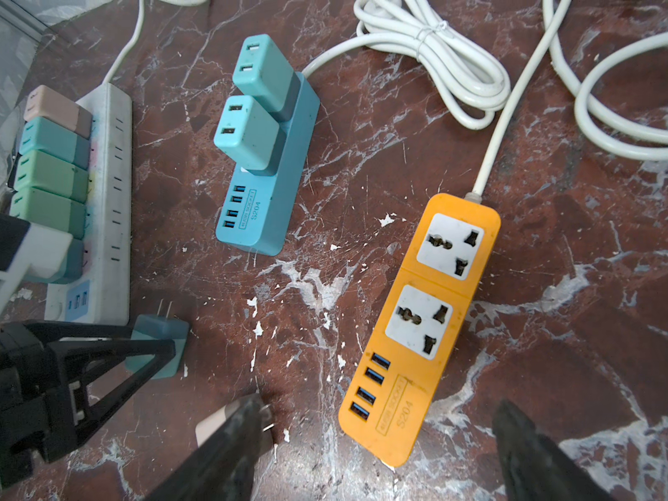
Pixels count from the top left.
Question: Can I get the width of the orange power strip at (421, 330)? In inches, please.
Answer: Somewhere near 1.9 in.

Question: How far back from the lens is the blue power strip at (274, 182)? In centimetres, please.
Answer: Approximately 24.1 cm.

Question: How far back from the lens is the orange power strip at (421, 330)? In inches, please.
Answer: Roughly 7.0 in from the viewpoint.

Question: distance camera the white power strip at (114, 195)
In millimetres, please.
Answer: It's 322 mm away.

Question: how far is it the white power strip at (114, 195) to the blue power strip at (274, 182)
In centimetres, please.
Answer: Around 22.6 cm, point to point.

